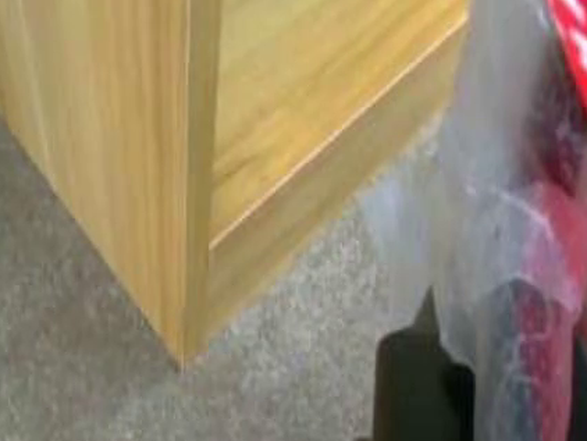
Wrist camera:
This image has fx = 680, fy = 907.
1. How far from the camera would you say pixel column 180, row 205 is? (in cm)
That's 32 centimetres.
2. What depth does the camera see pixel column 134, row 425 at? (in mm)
Around 401 millimetres.
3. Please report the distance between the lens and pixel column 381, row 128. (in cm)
45 centimetres or so.
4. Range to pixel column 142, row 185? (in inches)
It's 13 inches away.
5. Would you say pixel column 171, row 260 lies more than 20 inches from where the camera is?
No.
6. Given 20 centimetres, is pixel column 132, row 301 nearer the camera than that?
No.
